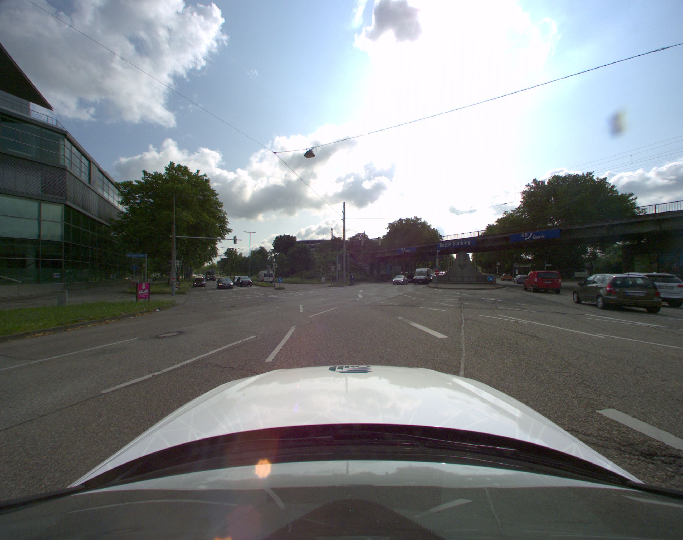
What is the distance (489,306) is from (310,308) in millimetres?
9517

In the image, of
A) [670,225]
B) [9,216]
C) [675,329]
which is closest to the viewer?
[675,329]

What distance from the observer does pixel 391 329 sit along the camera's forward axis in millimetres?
7371

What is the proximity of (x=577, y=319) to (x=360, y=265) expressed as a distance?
51.3 meters

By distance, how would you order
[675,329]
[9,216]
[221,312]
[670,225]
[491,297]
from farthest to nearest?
[670,225] → [491,297] → [221,312] → [9,216] → [675,329]

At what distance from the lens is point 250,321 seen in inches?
411

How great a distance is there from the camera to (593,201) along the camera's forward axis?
51303 mm

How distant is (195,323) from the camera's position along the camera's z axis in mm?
10915

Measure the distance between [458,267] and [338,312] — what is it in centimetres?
3209

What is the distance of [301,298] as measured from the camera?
23.4 metres

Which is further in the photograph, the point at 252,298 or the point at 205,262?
the point at 205,262

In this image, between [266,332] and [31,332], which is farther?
[31,332]

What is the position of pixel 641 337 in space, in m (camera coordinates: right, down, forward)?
(7.13, 1.64, 6.17)

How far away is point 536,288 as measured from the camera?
71.5 ft

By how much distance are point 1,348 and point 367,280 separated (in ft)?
169

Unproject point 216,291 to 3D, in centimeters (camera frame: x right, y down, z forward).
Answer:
(-2088, 365, 4122)

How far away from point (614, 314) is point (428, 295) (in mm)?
11928

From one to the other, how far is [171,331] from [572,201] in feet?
218

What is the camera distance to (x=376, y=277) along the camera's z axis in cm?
5656

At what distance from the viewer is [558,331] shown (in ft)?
22.3

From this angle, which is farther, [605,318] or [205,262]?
[205,262]

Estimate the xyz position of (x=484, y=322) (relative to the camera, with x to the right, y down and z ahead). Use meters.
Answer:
(4.46, 1.72, 8.24)

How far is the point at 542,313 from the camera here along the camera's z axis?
10559mm
